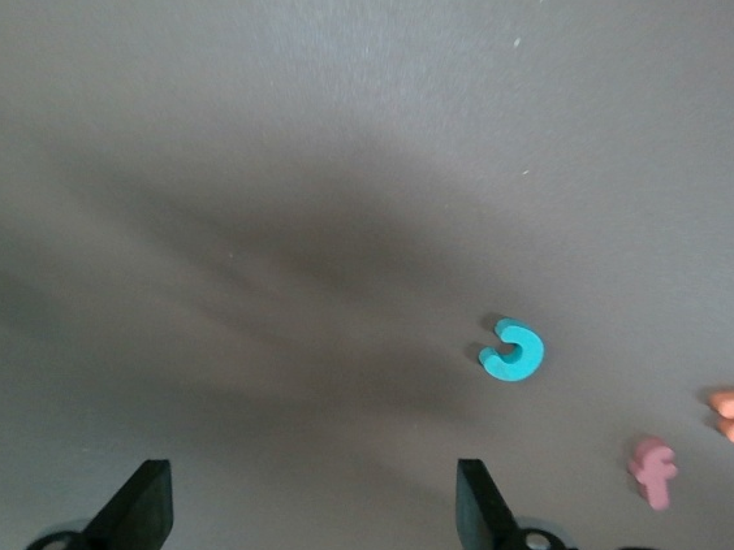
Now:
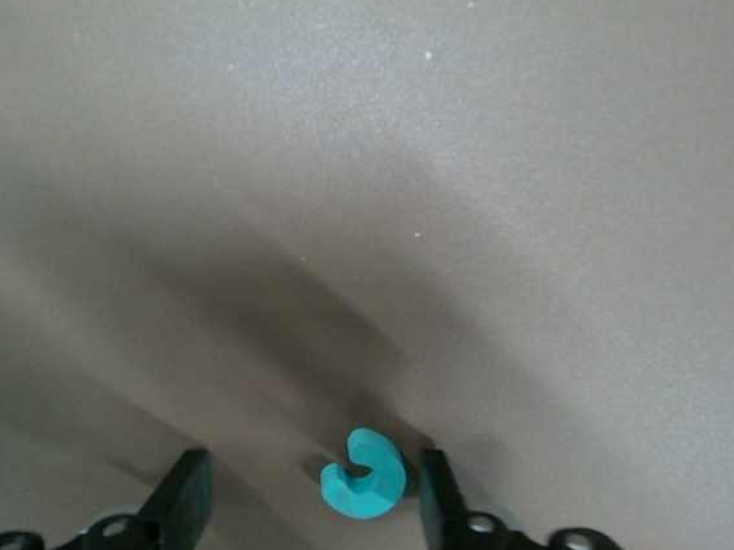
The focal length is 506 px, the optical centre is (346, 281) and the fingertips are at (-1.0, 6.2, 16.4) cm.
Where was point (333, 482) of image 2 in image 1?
[490, 358]
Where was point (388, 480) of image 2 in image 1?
[531, 350]
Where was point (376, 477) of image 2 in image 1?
[522, 350]
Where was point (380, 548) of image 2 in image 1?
[534, 398]
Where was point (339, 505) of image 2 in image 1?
[497, 374]
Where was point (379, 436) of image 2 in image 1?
[518, 322]
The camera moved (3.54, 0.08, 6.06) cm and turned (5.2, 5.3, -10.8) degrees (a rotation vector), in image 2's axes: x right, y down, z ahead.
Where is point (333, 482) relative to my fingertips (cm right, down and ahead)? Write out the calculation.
Same point in image 1: (490, 358)
Lens distortion: small
Corrected for the turn = (490, 358) rotated by (-5.2, -5.3, 10.8) degrees = (422, 425)
Shift in x = 422 - 333 = 89 px
Pixels from centre = 422 - 346 = 76 px
Depth = (focal length * move right - pixels from centre * move ahead) / shift = (506 * 3.54 - 76 * 6.06) / 89 = (1791.24 - 460.56) / 89 = 1330.68 / 89 = 15.0 cm
Right of the camera = (x - centre x) * depth / focal length = (333 - 346) * 15.0 / 506 = -0.4 cm
Down from the camera = (y - centre y) * depth / focal length = (482 - 281) * 15.0 / 506 = 6.0 cm
Offset = (right, down, depth) - fingertips = (-0.4, 6.0, 15.0) - (-1.0, 6.2, 16.4) = (0.6, -0.2, -1.4) cm
Between the fingers? yes
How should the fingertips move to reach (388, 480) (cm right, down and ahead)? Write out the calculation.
Same point in image 1: (531, 350)
Lens distortion: small
Corrected for the turn = (531, 350) rotated by (-5.2, -5.3, 10.8) degrees = (463, 424)
Shift in x = 463 - 388 = 75 px
Pixels from centre = 463 - 346 = 117 px
Depth = (focal length * move right - pixels from centre * move ahead) / shift = (506 * 3.54 - 117 * 6.06) / 75 = (1791.24 - 709.02) / 75 = 1082.22 / 75 = 14.4 cm
Right of the camera = (x - centre x) * depth / focal length = (388 - 346) * 14.4 / 506 = 1.2 cm
Down from the camera = (y - centre y) * depth / focal length = (480 - 281) * 14.4 / 506 = 5.7 cm
Offset = (right, down, depth) - fingertips = (1.2, 5.7, 14.4) - (-1.0, 6.2, 16.4) = (2.2, -0.5, -2.0) cm
Between the fingers? maybe
